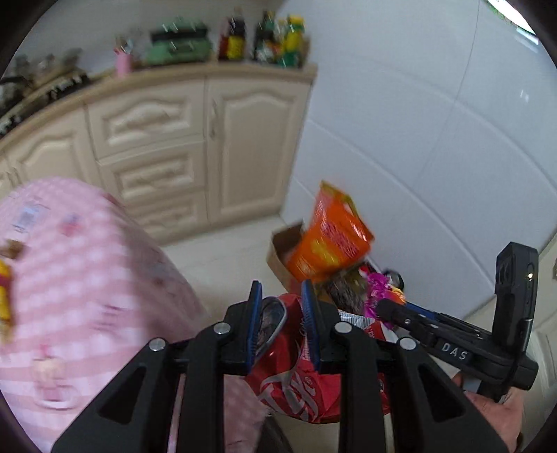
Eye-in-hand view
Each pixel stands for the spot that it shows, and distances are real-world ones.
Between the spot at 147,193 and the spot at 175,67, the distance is 0.466 m.
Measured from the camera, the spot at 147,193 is 0.691 m away.
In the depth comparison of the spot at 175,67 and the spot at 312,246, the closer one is the spot at 175,67.
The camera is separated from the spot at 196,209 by 0.882 m.
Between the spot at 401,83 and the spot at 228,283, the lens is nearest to the spot at 401,83.
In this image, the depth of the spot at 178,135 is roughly 0.609 m.
